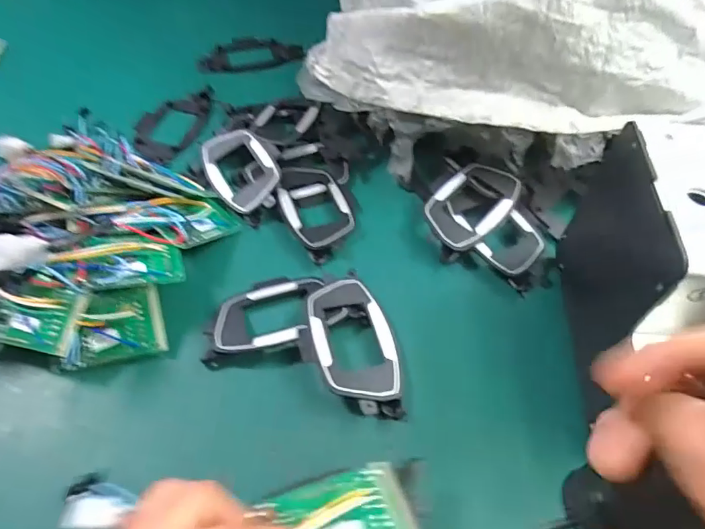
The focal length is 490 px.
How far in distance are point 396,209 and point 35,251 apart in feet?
0.96

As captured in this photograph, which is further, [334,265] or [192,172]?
[192,172]

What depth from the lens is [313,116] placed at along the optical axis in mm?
507

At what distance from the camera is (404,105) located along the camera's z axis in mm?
435

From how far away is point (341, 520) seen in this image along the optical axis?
0.855 feet

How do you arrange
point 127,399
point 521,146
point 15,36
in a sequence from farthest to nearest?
point 15,36
point 521,146
point 127,399

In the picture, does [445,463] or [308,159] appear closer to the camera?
[445,463]

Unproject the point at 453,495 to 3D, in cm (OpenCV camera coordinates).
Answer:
(6.3, 14.3, 30.2)

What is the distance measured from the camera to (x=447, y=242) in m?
0.41

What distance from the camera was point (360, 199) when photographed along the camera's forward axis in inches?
18.51

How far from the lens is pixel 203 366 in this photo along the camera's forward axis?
36.1 centimetres

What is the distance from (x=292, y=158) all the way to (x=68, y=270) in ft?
0.73

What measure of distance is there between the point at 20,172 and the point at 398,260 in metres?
0.31

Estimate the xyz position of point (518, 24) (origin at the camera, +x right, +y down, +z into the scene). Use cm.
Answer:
(12.8, -18.4, 37.6)

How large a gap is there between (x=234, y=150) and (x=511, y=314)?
30.1cm

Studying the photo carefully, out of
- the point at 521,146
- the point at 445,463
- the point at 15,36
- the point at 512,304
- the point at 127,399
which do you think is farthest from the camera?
the point at 15,36

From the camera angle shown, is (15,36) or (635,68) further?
(15,36)

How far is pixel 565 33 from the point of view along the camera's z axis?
1.249ft

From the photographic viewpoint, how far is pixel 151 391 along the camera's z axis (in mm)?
353

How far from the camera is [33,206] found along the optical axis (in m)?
0.41

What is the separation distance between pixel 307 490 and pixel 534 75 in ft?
1.19

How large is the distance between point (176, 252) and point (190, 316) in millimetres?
51

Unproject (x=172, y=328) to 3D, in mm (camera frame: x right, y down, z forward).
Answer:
(-135, 48, 365)
